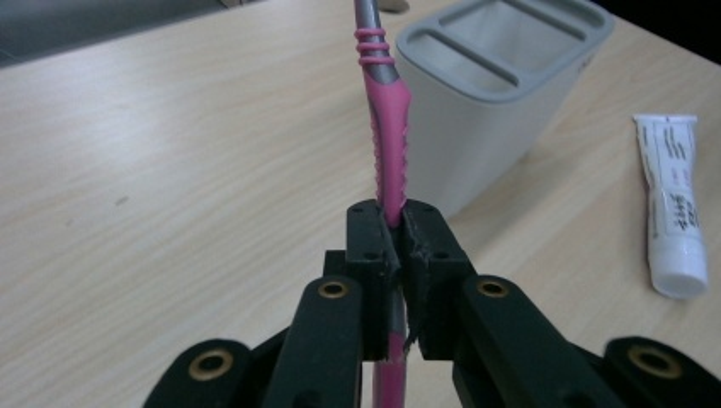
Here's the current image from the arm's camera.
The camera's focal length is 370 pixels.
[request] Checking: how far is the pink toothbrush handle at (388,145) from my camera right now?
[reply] ~0.092 m.
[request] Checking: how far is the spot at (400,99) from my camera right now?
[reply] ~0.091 m.
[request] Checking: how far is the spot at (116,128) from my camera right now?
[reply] ~0.293 m.
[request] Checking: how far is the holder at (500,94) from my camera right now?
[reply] ~0.177 m.
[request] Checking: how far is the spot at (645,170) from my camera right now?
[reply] ~0.314 m.
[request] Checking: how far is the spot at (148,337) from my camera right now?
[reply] ~0.203 m.
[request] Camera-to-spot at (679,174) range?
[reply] ~0.285 m.
